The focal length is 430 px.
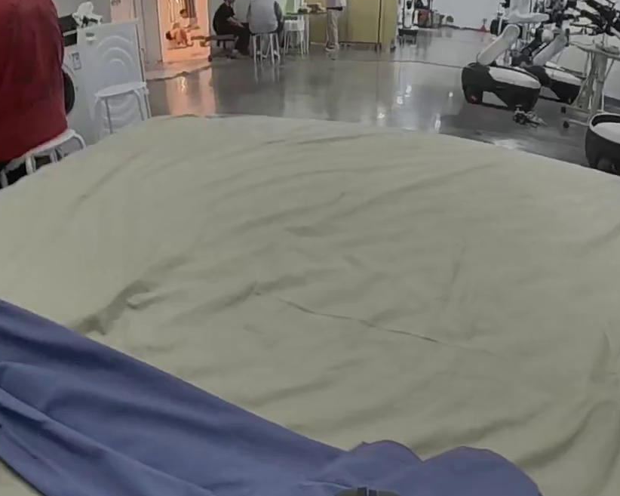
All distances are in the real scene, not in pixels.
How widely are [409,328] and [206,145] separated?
0.770 metres

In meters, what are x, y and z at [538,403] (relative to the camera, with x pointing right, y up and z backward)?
(0.205, -0.136, -0.330)

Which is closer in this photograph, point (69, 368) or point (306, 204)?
point (69, 368)

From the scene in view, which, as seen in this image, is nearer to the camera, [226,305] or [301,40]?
[226,305]

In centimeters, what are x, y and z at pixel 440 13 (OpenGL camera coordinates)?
(208.7, 412.6, -657.1)

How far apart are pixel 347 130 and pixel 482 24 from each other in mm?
6918

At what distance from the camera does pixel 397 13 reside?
21.733 feet

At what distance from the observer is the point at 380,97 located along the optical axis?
3.982m

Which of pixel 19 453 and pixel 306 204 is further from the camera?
pixel 306 204

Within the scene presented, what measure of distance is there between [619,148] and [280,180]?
228.1cm

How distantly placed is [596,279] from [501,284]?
0.154 m

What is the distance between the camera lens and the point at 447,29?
6664 millimetres

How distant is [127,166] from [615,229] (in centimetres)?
100.9

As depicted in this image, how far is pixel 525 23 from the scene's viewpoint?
3188 mm

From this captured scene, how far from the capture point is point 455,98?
396.0 cm

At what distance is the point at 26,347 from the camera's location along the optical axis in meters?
0.384

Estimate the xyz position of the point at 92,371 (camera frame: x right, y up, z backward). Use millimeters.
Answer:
(-205, -106, -358)

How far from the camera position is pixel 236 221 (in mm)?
650

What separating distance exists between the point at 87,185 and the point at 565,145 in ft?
10.126

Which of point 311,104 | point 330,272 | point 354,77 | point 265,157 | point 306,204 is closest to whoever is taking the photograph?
point 330,272

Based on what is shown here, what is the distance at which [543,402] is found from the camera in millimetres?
331

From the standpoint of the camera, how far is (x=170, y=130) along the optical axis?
1182mm

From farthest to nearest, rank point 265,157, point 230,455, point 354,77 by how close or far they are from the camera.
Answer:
point 354,77
point 265,157
point 230,455
